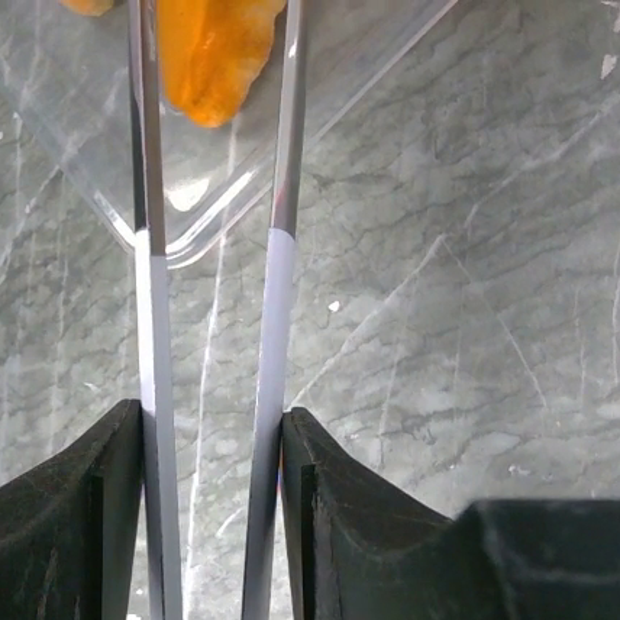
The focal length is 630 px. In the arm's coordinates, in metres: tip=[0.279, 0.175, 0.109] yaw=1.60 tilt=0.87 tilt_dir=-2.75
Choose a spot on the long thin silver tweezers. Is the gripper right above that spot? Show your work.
Long thin silver tweezers: pixel (162, 585)
Spot straight below the gripper: (327, 375)
Offset right in the image ≈ -0.001 m
Offset up in the image ≈ -0.031 m
Image right, in the arm's axes = (cos(yaw), sin(yaw)) = (cos(1.60), sin(1.60)) = (-0.029, 1.000)
Image up, in the arm's axes = (-sin(yaw), cos(yaw)) = (-1.000, -0.029)
Move = offset right × image right + offset up × image up = -0.001 × (-0.029, 1.000) + (-0.031) × (-1.000, -0.029) = (0.031, 0.000) m
Target = tip + move = (0.279, 0.175) + (0.031, 0.000) = (0.310, 0.175) m
Length of the move = √(0.031² + 0.000²) = 0.031 m
Lined up (within 0.02 m)? 0.031 ≥ 0.02, so no
